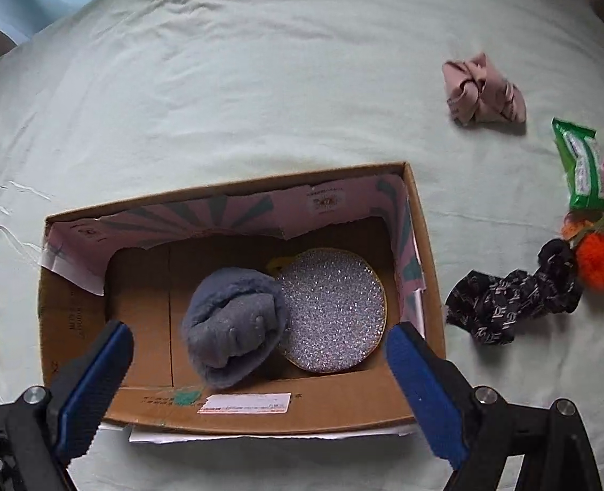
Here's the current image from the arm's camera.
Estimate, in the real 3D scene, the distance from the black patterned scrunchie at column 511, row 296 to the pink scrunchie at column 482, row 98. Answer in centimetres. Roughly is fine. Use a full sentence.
The black patterned scrunchie at column 511, row 296 and the pink scrunchie at column 482, row 98 sit about 20 cm from each other.
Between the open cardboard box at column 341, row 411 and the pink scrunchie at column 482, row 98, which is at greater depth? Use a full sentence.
Out of the open cardboard box at column 341, row 411 and the pink scrunchie at column 482, row 98, the one further from the camera is the pink scrunchie.
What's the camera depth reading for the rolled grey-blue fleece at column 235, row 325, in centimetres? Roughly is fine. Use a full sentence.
The rolled grey-blue fleece at column 235, row 325 is at a depth of 22 cm.
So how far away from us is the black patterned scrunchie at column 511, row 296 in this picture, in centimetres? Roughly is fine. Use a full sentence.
In camera coordinates, the black patterned scrunchie at column 511, row 296 has a depth of 23 cm.
